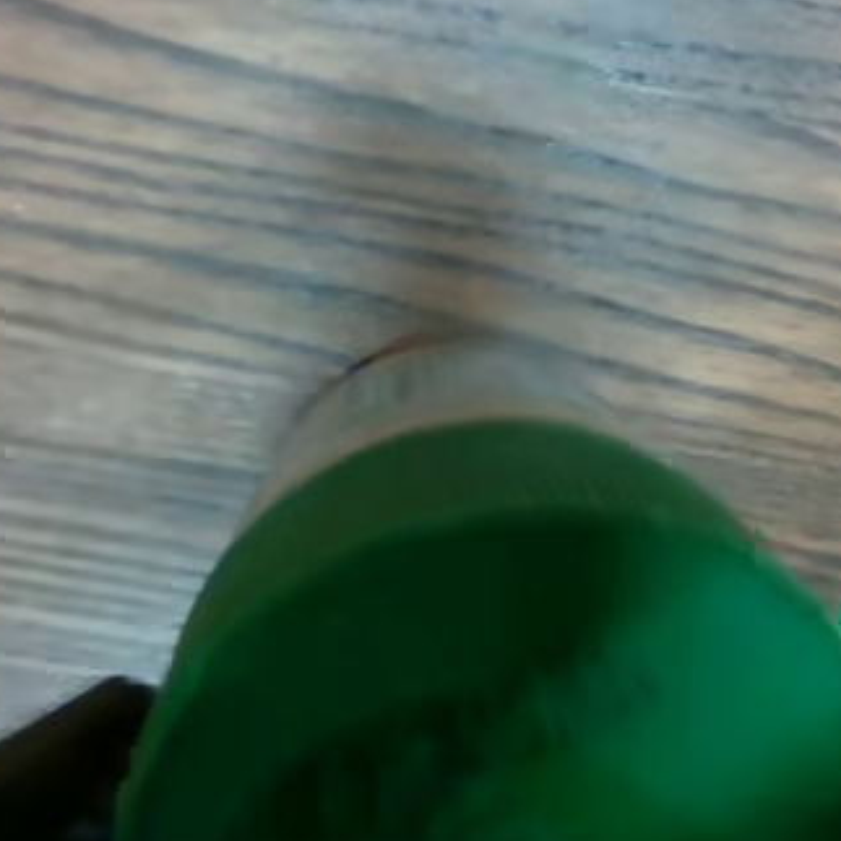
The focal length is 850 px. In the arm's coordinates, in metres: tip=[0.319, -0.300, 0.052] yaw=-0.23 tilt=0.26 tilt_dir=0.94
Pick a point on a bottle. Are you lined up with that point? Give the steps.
Bottle: at (506, 662)
Going straight down, the gripper lands at: (468, 546)
Gap right in the image ≈ -0.002 m
Gap up in the image ≈ 0.023 m (as if seen from straight overhead; perspective puts the point's pixel below the landing spot)
Image right, in the arm's axes = (cos(yaw), sin(yaw)) = (cos(-0.23), sin(-0.23)) = (0.974, -0.228)
Image up, in the arm's axes = (-sin(yaw), cos(yaw)) = (0.228, 0.974)
Move = gap right × image right + gap up × image up = -0.002 × (0.974, -0.228) + 0.023 × (0.228, 0.974) = (0.003, 0.023) m
Target = tip + move = (0.319, -0.300) + (0.003, 0.023) = (0.322, -0.277) m
Length of the move = √(0.003² + 0.023²) = 0.023 m
Lined up (within 0.02 m)? 0.023 ≥ 0.02, so no
